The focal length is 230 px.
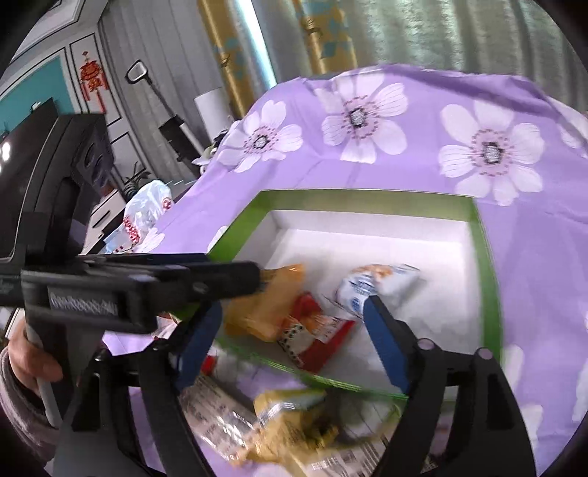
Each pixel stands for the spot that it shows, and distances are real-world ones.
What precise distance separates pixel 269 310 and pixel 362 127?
43.0 cm

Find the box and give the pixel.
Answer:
(489,264)

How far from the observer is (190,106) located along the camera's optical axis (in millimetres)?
1212

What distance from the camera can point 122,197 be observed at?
166.1cm

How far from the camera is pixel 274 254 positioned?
0.31 m

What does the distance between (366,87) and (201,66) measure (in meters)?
1.15

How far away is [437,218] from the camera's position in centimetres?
22.0

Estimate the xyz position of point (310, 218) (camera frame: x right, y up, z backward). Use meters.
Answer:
(0.020, 0.029, -0.305)

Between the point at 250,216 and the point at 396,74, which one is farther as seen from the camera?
the point at 396,74

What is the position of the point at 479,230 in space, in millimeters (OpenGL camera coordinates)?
(176, 9, -163)

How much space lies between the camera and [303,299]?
0.22 meters

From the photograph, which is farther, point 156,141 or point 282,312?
point 156,141

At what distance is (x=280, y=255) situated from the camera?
30.4 cm

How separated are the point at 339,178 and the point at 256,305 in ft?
0.98

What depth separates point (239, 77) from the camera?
3.072 feet

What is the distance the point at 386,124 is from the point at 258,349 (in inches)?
18.47

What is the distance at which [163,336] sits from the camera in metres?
0.24

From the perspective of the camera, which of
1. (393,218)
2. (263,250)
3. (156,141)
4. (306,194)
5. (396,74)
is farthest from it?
(156,141)
